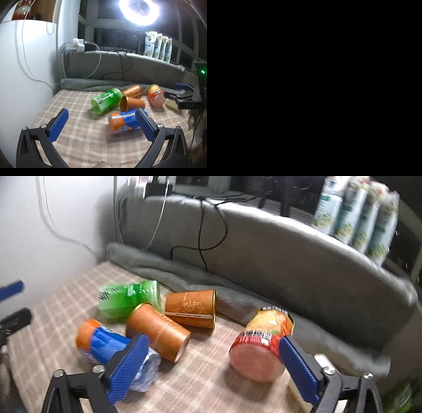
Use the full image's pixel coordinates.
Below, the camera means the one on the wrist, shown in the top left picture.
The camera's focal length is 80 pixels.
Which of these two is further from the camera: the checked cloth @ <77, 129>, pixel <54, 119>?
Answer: the checked cloth @ <77, 129>
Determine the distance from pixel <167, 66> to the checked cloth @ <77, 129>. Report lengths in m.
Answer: approx. 0.538 m
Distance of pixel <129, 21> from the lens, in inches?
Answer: approx. 30.4 in
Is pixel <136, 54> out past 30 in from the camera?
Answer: no
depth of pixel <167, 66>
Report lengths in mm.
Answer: approx. 339 mm
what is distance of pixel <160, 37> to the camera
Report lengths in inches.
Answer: approx. 15.4 in
